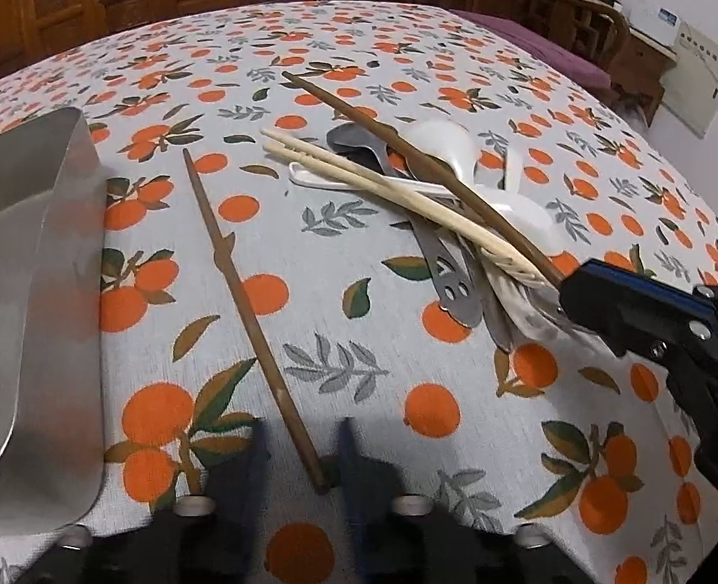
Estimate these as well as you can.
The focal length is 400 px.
Operator: Need depth of the dark brown chopstick at pixel 239,287 from the camera. Measure in cm.
Robot: 16 cm
Operator: Distance from camera: which is greater, the point at 244,474 or the metal tray at pixel 71,293?
Robot: the metal tray at pixel 71,293
Operator: Is the point at 427,573 or the point at 619,504 the nearer one?
Robot: the point at 427,573
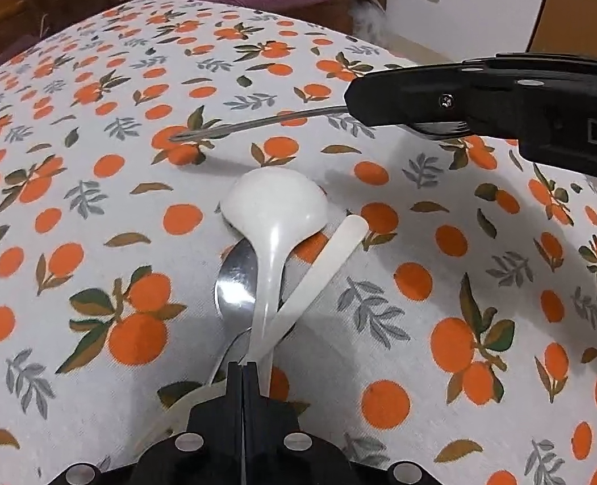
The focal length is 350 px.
Operator: Need depth of the point at 286,25 from the camera. Measure in cm.
Robot: 36 cm
Operator: Distance from camera: which is greater, the white ladle at pixel 271,218 or the point at 105,158?
Robot: the point at 105,158
Operator: Is the point at 239,337 or the point at 406,81 the nearer one?
Robot: the point at 406,81
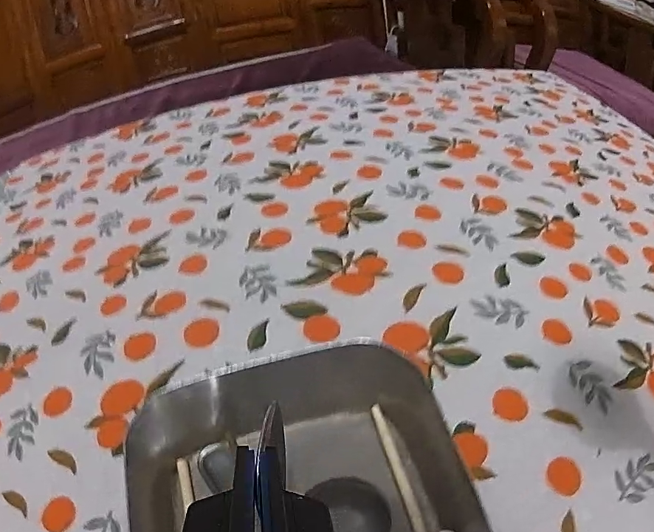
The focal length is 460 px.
Operator: Need depth of the point at 146,259 from the camera. Measure in cm.
Robot: 32 cm
Operator: Distance from camera: which is greater, the point at 588,51 or the point at 551,283?
Robot: the point at 588,51
Operator: Is the point at 579,185 or the steel utensil tin at pixel 295,374 the nearer one?
Robot: the steel utensil tin at pixel 295,374
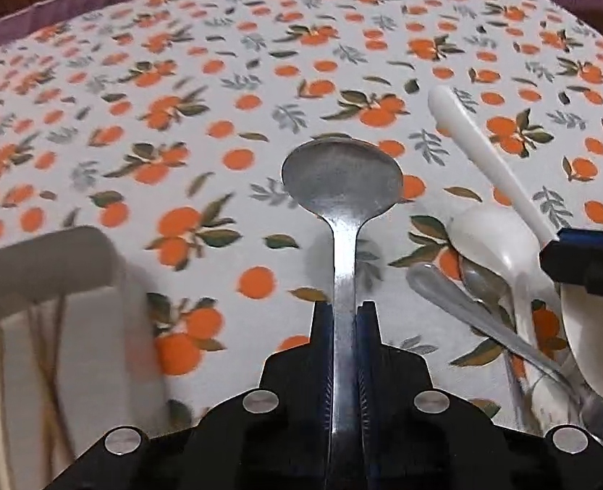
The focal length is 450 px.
Operator: Need depth of the tablecloth at pixel 216,118 from the camera. Measure in cm.
Robot: 34 cm
Operator: Distance from camera: which is greater, the point at 184,110 or the steel spoon at pixel 343,212?
Robot: the point at 184,110
Operator: Is the point at 143,154 or the point at 452,200 the nearer one?
Robot: the point at 452,200
